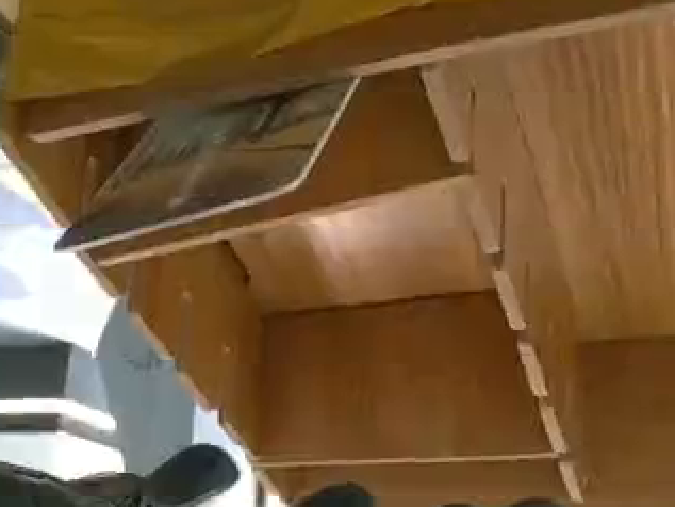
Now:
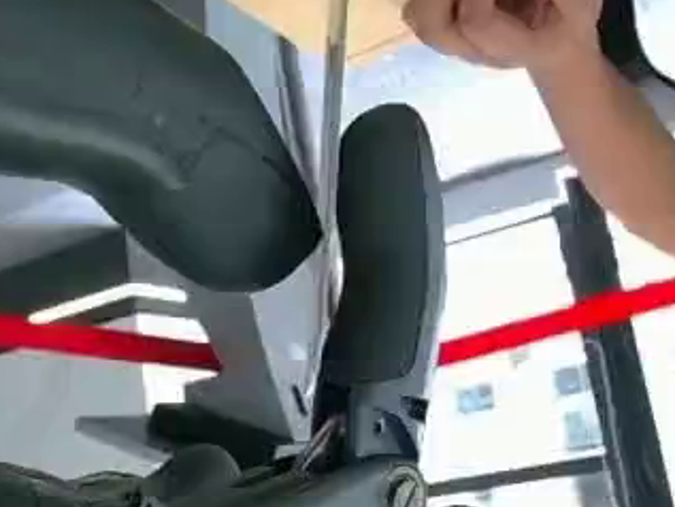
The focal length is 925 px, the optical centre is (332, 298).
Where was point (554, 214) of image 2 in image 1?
hidden
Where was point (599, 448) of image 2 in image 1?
out of view
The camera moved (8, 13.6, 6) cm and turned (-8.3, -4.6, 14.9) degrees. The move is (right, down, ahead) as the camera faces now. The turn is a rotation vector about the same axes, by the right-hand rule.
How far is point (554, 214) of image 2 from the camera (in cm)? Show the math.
In image 1: hidden, so can't triangulate
Depth ~ 339.0 cm
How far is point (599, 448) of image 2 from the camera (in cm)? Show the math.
In image 1: out of view, so can't triangulate
Depth ~ 315.5 cm
